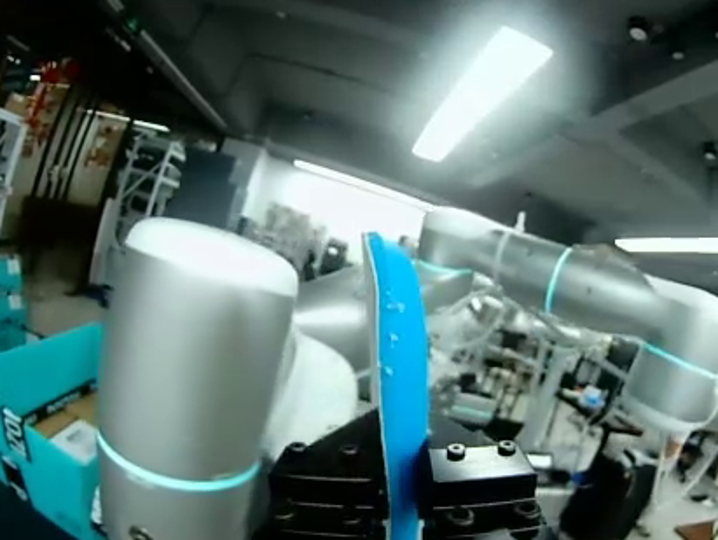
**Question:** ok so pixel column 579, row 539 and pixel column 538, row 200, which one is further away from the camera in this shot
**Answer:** pixel column 538, row 200

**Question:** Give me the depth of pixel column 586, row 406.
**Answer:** ~187 cm

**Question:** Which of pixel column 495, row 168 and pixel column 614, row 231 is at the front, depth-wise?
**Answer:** pixel column 495, row 168

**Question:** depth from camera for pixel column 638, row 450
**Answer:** ~151 cm

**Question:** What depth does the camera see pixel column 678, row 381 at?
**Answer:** ~30 cm

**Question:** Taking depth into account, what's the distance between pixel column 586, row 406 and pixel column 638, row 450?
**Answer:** ~47 cm

